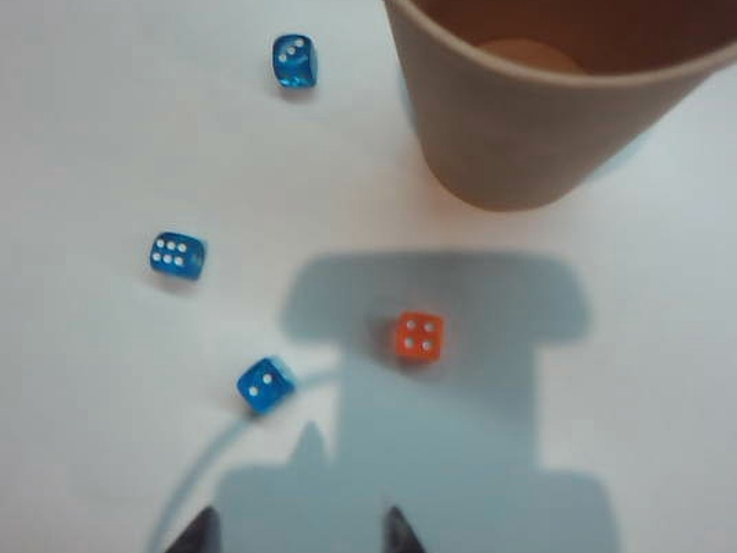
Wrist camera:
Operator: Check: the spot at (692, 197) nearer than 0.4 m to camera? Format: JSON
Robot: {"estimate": true}
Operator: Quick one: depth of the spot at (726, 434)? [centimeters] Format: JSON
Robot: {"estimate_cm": 16.6}
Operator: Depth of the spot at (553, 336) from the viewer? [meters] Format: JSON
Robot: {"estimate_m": 0.174}
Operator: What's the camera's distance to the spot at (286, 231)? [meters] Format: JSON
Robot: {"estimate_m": 0.186}
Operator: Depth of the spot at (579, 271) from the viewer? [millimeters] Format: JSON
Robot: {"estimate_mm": 177}
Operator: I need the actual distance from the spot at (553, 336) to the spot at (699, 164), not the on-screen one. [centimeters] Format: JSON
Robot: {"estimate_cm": 6.5}
